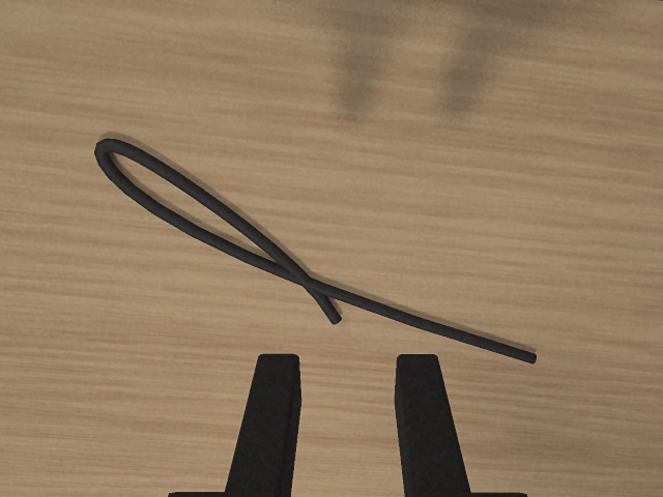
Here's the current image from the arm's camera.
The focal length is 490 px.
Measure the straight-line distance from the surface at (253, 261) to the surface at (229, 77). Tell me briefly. 89mm
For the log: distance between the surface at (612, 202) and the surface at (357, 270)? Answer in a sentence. It's about 133mm.
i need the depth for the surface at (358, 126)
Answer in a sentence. The surface at (358, 126) sits about 227mm away.
